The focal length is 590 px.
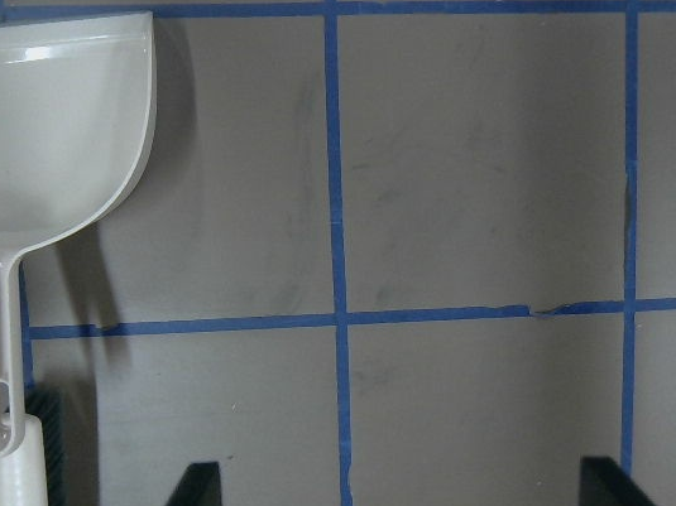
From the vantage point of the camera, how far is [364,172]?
0.46 m

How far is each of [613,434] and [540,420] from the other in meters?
0.07

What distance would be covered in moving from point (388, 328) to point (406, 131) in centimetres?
15.5

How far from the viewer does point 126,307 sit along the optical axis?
0.46m

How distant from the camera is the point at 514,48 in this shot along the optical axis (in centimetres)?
45.1

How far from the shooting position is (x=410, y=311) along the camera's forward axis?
46.6 centimetres

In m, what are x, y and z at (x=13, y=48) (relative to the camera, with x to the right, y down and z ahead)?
(-0.236, -0.149, 0.433)

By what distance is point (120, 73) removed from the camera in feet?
1.43

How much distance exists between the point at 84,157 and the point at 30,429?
0.650 feet

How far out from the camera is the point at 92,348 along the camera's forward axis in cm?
45.9

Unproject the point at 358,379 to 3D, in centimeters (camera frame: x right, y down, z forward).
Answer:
(1.6, 10.2, 47.0)

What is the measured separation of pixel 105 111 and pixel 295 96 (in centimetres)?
14.0

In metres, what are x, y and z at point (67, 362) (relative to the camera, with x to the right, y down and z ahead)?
(-0.210, 0.085, 0.459)

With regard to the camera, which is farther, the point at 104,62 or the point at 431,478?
the point at 431,478

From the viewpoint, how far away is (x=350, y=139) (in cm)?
45.2

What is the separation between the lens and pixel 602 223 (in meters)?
0.47

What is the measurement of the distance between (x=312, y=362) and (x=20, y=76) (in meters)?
0.30

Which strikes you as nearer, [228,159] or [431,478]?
[228,159]

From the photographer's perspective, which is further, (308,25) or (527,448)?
(527,448)

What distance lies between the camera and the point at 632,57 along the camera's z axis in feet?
1.49

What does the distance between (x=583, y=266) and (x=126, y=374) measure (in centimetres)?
37.2
